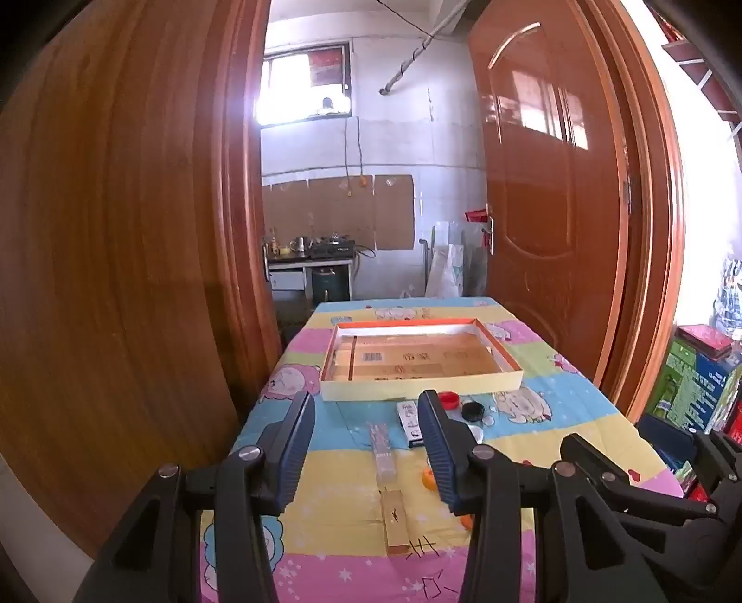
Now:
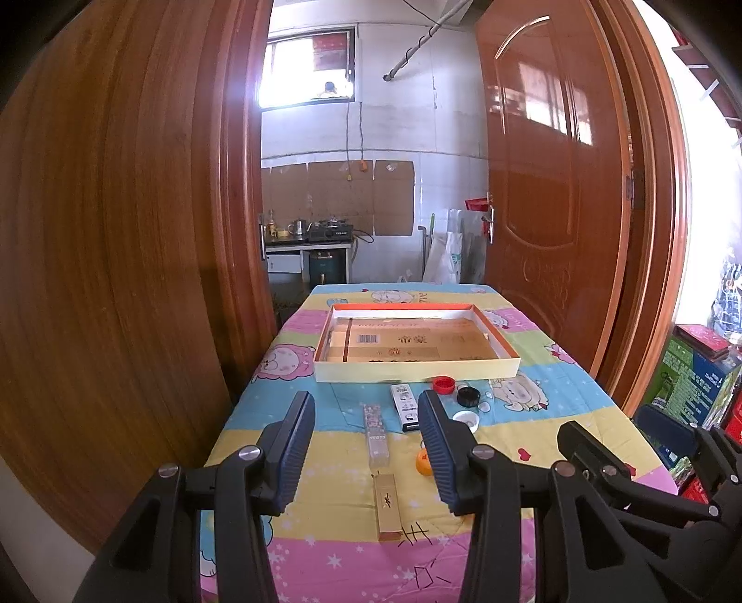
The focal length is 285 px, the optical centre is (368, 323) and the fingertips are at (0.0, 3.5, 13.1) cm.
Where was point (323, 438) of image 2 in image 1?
[332, 457]
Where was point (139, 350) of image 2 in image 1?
[149, 372]
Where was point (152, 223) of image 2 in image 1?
[158, 247]
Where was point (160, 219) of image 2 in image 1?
[166, 245]
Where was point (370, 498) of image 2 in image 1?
[378, 513]
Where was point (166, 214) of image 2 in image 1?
[171, 236]
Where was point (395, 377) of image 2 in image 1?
[400, 394]
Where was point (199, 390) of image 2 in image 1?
[208, 410]
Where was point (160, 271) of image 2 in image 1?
[167, 295]
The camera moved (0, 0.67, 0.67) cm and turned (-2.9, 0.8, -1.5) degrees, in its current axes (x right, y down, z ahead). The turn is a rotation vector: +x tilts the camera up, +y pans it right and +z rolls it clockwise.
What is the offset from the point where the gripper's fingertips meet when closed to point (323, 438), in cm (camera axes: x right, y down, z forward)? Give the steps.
Same point in image 1: (332, 457)
Lens distortion: small
With the camera's turn undone = (332, 457) rotated by (2.9, -0.8, 1.5) degrees = (326, 439)
Disparity in x = 326 - 323 = 3 px, too small to triangulate
Estimated depth ≈ 28.6 cm
Right of the camera ≈ -4.8 cm
Down from the camera ≈ 12.3 cm
Offset = (right, down, depth) - fingertips = (-4.8, 12.3, 28.6) - (0.0, 3.5, 13.1) = (-4.8, 8.8, 15.5) cm
Is that point where the fingertips would close? no
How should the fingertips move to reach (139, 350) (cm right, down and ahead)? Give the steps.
Same point in image 1: (149, 372)
Lens distortion: too large to triangulate
Estimated depth ≈ 19.2 cm
Right of the camera ≈ -20.4 cm
Down from the camera ≈ 2.4 cm
Offset = (right, down, depth) - fingertips = (-20.4, 2.4, 19.2) - (0.0, 3.5, 13.1) = (-20.4, -1.1, 6.1) cm
Is that point where the fingertips would close? no
